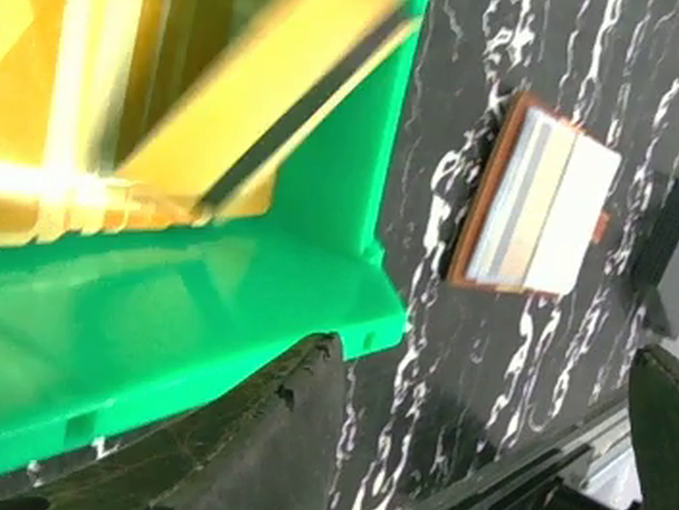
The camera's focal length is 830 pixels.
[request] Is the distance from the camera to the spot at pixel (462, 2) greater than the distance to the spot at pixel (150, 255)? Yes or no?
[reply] Yes
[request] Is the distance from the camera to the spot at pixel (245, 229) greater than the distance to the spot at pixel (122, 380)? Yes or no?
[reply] Yes
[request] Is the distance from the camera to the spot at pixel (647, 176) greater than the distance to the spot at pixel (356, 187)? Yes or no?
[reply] Yes
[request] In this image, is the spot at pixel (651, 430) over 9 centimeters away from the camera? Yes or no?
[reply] Yes
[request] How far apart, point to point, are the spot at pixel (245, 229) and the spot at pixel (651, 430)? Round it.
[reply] Between the spot at pixel (245, 229) and the spot at pixel (651, 430), the distance is 16 centimeters.
